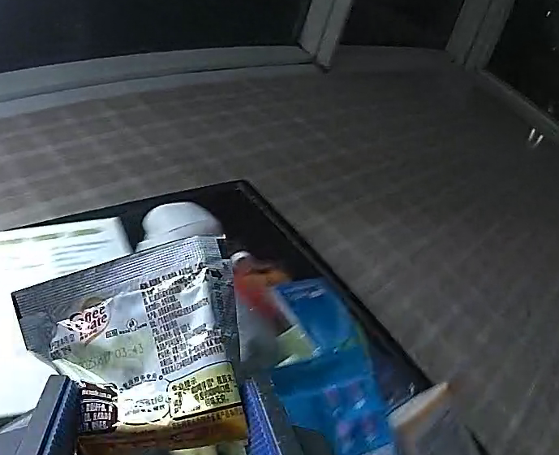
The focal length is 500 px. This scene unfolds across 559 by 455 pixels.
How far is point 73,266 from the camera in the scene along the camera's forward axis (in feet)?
0.867

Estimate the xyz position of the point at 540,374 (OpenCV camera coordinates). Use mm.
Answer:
(275, 139, 446)

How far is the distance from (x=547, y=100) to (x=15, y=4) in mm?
1339

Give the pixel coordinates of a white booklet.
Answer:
[7,317]

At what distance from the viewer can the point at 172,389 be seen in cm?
11.7

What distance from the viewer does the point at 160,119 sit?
1.821ft

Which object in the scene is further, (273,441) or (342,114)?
(342,114)

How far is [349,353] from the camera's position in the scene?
9.57 inches

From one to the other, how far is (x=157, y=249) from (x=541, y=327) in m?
0.509

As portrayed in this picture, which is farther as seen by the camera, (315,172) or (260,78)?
(260,78)

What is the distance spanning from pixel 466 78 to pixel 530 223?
0.713 metres

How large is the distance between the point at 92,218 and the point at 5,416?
0.543 ft

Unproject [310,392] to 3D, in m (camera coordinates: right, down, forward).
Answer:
(0.016, 0.076, 0.225)

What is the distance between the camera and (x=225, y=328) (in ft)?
0.433

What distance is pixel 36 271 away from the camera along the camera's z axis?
252mm

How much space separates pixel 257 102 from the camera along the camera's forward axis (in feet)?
2.189

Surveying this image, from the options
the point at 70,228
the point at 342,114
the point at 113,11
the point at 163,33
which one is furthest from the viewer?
the point at 342,114

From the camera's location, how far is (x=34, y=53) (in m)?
0.513
